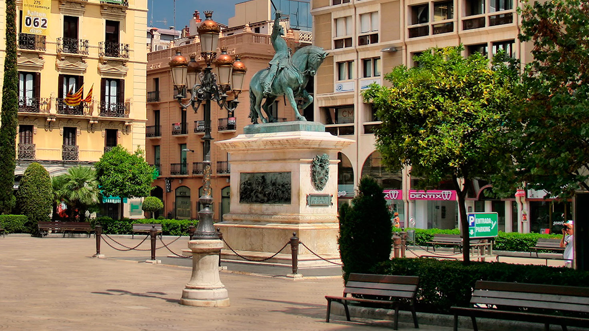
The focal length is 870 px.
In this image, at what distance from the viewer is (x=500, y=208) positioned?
153 ft

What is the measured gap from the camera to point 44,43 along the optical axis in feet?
171

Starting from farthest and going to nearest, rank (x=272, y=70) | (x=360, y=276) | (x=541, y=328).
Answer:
(x=272, y=70) > (x=360, y=276) > (x=541, y=328)

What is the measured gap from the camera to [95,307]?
47.1 ft

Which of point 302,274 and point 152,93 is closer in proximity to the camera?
point 302,274

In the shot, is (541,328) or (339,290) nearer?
(541,328)

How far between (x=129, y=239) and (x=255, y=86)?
2010cm

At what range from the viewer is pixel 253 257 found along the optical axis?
22673 mm

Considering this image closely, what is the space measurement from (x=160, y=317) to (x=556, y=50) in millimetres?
7400

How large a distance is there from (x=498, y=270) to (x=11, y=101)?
132 feet

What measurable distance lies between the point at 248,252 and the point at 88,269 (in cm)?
421

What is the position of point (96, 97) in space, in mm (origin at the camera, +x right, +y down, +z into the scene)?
(-12341, -4230, 53937)

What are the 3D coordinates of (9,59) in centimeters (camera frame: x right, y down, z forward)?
(-1581, -590, 4796)

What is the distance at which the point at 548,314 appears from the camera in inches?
444

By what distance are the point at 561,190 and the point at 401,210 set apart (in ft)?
124

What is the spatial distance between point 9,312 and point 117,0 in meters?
43.3

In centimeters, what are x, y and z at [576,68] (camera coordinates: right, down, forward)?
(413, -143, 1274)

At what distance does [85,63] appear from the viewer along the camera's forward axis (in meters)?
53.3

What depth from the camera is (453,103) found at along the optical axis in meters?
19.7

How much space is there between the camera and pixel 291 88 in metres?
23.1

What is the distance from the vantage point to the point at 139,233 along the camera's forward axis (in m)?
44.5

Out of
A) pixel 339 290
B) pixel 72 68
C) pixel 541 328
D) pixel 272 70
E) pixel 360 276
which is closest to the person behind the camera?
pixel 541 328

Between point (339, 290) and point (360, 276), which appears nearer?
point (360, 276)
